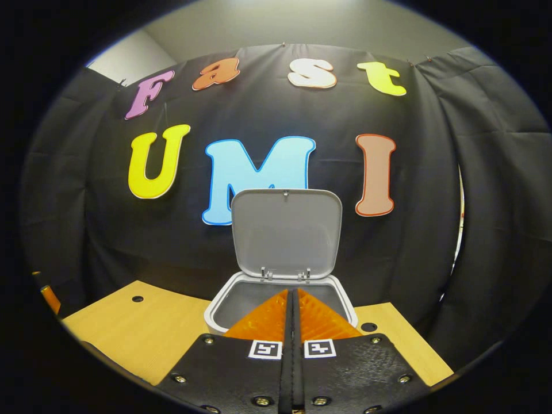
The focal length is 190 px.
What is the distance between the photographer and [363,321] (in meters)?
0.455

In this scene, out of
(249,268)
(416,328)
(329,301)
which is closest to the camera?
(329,301)

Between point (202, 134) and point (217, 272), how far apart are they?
52.8 cm

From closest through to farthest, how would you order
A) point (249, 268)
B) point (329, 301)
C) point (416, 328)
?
point (329, 301)
point (249, 268)
point (416, 328)

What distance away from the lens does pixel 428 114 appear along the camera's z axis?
1.439ft

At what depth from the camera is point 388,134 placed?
1.586 feet

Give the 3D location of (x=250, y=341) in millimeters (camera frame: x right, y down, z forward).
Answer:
(-14, 70, 62)

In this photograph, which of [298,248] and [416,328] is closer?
[298,248]

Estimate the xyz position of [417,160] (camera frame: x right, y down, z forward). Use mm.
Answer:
(481, -189, 476)

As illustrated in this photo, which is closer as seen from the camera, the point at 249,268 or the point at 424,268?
the point at 249,268

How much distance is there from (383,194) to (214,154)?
0.552 m

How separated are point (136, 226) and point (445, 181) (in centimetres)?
119.9

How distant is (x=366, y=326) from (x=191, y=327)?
0.561 meters

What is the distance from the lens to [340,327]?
0.252ft

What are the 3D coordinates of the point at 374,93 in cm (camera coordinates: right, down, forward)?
(34.9, -48.7, 48.1)

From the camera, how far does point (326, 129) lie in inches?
19.76

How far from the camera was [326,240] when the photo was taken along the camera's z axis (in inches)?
12.35

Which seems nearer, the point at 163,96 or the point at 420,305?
the point at 420,305

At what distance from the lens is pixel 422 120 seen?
0.451 meters

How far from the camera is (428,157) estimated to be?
460mm

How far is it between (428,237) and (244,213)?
0.621 meters

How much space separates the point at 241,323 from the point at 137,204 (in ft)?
2.356

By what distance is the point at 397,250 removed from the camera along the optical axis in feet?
1.723
